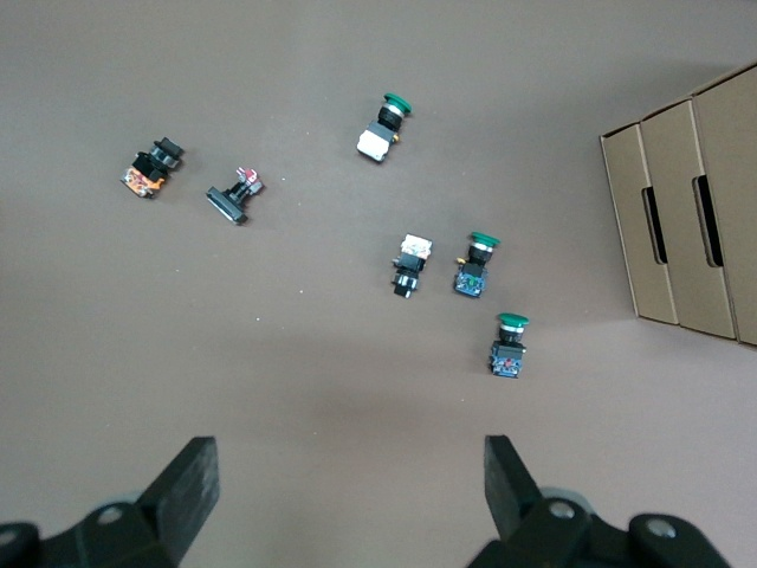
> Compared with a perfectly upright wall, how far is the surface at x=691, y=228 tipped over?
1 deg
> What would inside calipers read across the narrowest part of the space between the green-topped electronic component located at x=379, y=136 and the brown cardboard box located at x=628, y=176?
24cm
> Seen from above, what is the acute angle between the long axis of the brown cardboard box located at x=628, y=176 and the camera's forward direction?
15 deg
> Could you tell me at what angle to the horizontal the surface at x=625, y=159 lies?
90 deg
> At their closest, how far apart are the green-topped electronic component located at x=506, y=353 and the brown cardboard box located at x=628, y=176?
14cm
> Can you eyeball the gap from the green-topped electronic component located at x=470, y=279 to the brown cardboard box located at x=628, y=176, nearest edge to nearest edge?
16cm
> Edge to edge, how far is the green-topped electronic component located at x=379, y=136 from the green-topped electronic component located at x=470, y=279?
14cm
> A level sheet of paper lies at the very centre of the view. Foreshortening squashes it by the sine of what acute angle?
85 deg
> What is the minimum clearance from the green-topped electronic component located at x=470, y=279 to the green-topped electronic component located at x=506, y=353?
4cm
